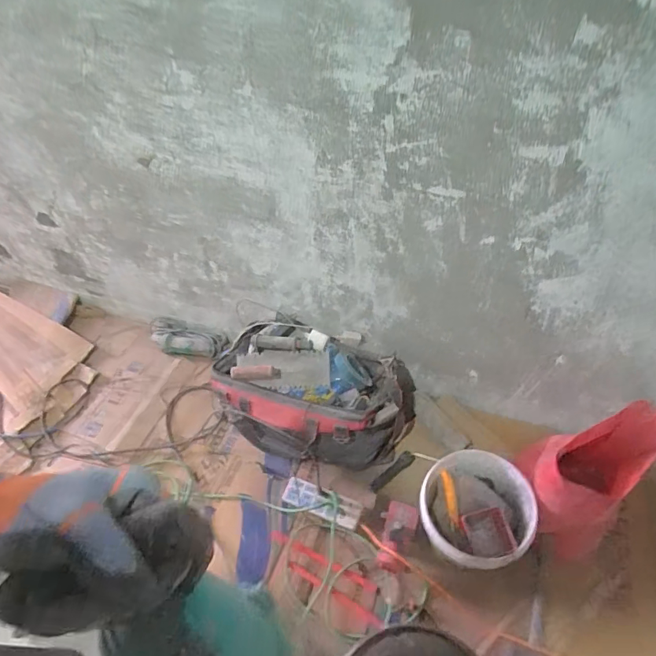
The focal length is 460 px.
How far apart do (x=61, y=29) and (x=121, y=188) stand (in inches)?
15.11

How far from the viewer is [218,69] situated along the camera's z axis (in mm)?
911

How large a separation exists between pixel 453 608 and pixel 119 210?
54.08 inches

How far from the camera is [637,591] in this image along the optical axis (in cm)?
108.8

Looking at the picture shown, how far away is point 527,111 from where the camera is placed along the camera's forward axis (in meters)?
0.76

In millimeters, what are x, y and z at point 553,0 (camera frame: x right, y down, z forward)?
(337, -487, 680)

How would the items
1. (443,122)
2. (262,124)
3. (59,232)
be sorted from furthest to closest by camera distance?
(59,232)
(262,124)
(443,122)

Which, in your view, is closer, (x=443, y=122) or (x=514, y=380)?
(x=443, y=122)

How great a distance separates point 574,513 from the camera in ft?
3.16

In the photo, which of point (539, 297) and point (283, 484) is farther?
point (283, 484)

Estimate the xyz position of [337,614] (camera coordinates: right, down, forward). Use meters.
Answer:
(0.023, 0.685, 1.093)

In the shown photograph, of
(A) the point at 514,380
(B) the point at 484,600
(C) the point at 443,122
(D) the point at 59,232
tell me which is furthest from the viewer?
(D) the point at 59,232

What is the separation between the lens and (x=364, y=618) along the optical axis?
1.08 metres

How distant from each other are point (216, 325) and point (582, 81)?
125.3 cm

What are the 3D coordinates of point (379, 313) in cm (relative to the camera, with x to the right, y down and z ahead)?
(14.5, -4.1, 127.5)

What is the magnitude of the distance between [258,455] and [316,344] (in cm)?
40.3

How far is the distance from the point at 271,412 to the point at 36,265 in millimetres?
1148

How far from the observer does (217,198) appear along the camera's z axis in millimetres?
1182

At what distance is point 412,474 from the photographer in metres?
1.29

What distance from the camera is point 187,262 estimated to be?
1429 mm

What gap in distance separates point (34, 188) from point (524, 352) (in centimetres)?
149.4

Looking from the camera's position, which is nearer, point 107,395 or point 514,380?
point 514,380

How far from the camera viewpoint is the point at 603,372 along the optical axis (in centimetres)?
112.9
